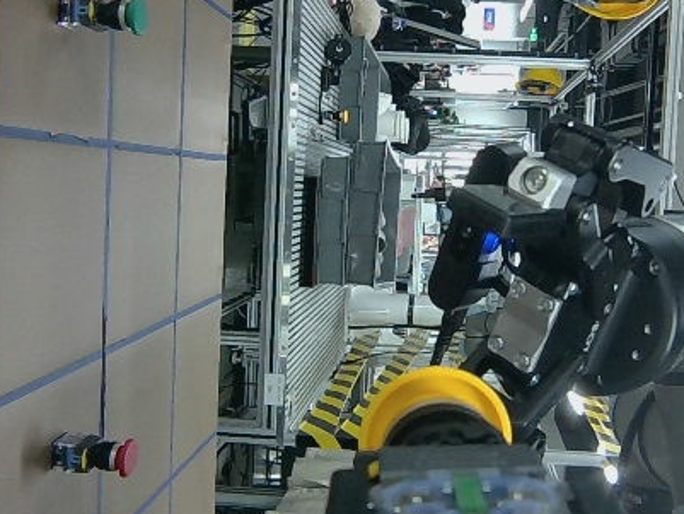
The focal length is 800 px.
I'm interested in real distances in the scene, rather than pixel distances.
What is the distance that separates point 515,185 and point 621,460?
0.231 m

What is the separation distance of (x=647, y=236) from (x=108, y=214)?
717mm

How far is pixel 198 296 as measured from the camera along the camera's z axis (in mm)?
1266

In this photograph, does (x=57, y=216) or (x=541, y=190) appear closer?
(x=541, y=190)

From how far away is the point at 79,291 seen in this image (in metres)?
0.875

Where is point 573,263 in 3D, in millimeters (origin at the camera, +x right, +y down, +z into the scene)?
(86, 3, 289)

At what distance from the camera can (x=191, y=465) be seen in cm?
126.9

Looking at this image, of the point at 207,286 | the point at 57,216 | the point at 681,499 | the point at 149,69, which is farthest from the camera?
the point at 207,286

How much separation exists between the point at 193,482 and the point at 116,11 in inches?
30.06

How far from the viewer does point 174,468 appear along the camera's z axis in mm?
1203

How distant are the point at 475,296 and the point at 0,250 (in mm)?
511

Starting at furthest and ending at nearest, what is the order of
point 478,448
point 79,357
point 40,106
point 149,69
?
point 149,69 > point 79,357 > point 40,106 > point 478,448

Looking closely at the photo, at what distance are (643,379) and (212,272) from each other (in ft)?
3.500

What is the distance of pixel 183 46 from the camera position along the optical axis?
1.125 m

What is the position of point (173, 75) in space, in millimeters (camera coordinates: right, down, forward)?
(-228, -245, 1096)

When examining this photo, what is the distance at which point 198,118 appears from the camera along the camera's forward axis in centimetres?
120.4

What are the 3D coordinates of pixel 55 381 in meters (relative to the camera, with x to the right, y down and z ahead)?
(-0.286, 0.124, 0.836)

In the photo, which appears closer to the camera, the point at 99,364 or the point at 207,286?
the point at 99,364

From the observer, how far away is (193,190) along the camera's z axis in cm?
120.6

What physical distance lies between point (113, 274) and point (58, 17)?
0.299 meters

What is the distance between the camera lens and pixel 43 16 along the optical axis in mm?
761

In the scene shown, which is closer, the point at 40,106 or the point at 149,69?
the point at 40,106

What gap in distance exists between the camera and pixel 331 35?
2.056 meters
